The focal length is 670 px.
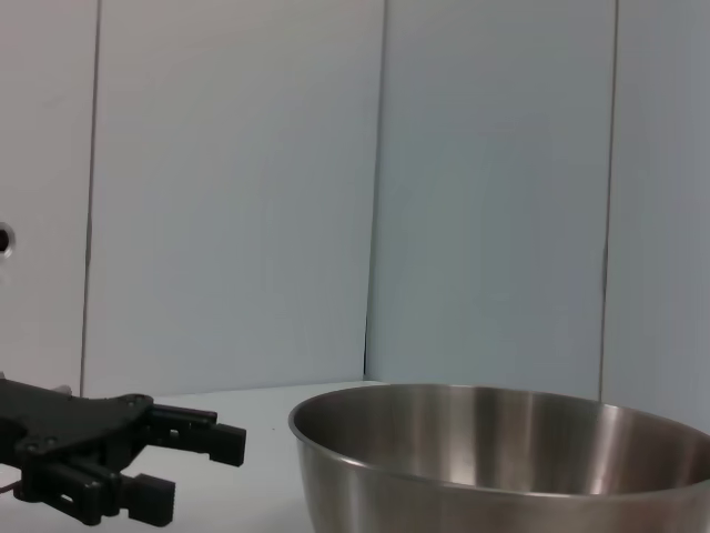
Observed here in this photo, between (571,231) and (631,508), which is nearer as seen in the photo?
(631,508)

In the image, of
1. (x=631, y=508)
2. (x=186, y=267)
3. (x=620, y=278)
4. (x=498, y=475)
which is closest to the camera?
(x=631, y=508)

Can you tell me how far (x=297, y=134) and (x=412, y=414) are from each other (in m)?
0.566

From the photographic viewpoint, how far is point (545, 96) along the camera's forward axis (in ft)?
2.587

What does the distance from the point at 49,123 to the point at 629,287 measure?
0.650 metres

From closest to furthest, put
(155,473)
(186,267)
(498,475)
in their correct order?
1. (498,475)
2. (155,473)
3. (186,267)

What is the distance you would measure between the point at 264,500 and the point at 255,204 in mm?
473

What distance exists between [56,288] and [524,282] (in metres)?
0.543

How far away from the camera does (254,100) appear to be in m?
0.892

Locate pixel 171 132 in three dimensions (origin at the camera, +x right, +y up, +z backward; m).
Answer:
(-0.235, 0.166, -0.829)

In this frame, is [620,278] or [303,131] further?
[303,131]

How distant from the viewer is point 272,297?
0.931m

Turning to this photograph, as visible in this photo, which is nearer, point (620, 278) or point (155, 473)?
point (155, 473)

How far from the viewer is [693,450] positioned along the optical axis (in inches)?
14.11

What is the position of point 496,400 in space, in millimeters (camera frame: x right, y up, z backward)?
(92, -91, -464)

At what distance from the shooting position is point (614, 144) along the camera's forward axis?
72.1 cm

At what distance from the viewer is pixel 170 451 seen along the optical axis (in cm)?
62.5

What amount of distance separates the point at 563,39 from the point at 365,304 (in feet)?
1.537

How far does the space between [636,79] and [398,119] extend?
36.9 centimetres

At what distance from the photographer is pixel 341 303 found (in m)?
1.003

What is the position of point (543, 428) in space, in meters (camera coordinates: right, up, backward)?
(0.119, -0.106, -0.447)

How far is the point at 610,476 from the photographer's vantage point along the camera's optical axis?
0.408 metres

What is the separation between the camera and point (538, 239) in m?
0.796
